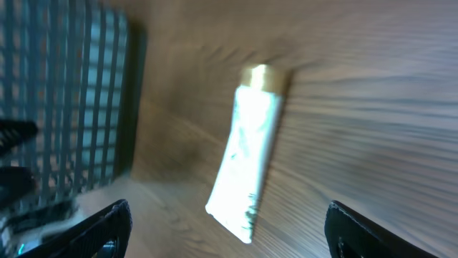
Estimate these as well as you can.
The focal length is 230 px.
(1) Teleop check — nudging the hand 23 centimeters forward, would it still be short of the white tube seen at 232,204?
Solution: no
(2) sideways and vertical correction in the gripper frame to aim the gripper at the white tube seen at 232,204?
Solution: 0.6 centimeters right, then 12.8 centimeters down
